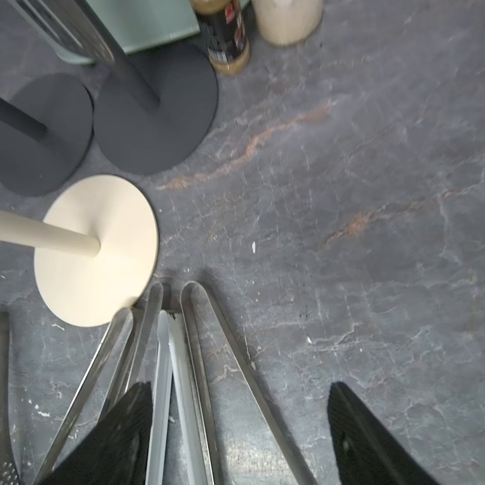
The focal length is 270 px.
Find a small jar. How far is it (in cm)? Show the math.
Pixel: (287, 19)
Opposite edges: (257, 23), (319, 23)
Size in pixels = 319 - 257 = 62 px
Actual size ≈ 5.7 cm
Distance from the camera = focal length × actual size / size in pixels = 270 × 5.7 / 62 = 24.8 cm
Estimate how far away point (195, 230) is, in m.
0.251
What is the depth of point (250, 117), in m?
0.257
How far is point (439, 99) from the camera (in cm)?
22.0
